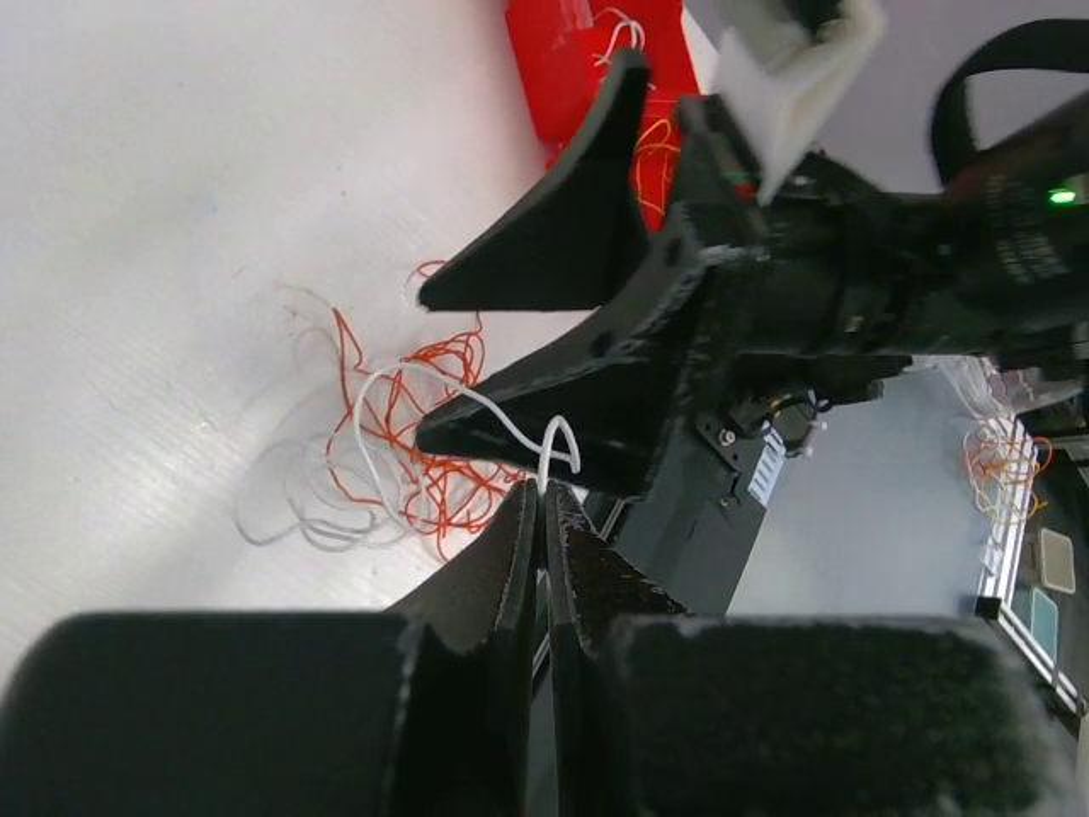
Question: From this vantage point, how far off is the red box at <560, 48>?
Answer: Looks like 464 mm.

